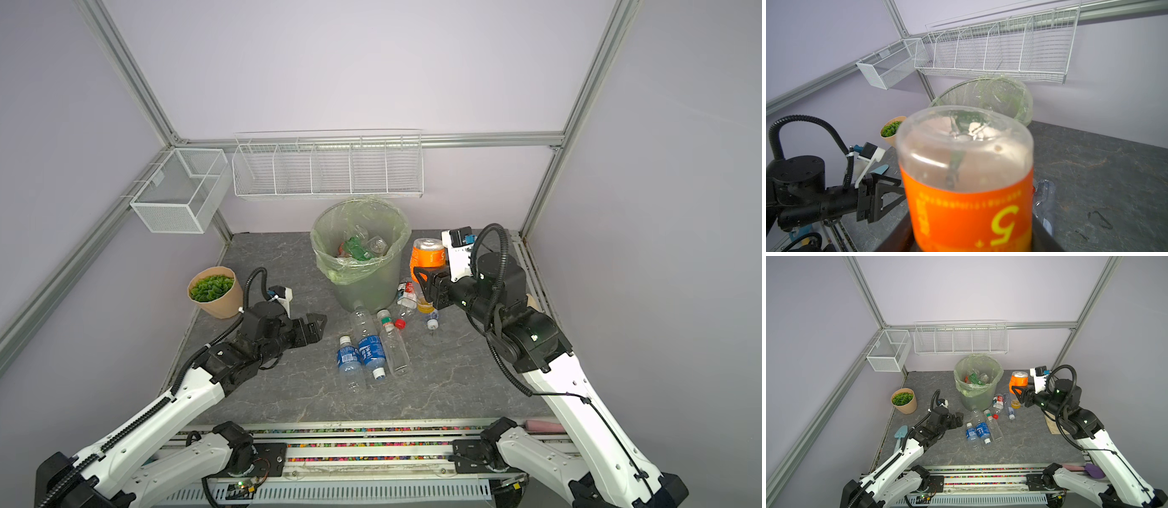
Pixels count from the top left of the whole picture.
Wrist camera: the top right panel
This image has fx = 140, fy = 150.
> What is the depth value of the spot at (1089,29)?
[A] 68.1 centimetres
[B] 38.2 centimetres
[B] 38.2 centimetres
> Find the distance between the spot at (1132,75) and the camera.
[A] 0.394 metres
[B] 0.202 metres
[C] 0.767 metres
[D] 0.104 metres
[A] 0.394 metres
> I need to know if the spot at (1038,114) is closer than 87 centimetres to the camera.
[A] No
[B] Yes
[B] Yes
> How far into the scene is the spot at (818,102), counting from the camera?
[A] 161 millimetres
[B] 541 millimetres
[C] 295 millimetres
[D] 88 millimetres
[B] 541 millimetres
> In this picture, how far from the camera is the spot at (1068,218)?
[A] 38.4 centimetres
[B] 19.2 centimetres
[A] 38.4 centimetres
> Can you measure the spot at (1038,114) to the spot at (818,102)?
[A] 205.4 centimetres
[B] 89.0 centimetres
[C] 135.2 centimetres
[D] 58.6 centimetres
[B] 89.0 centimetres
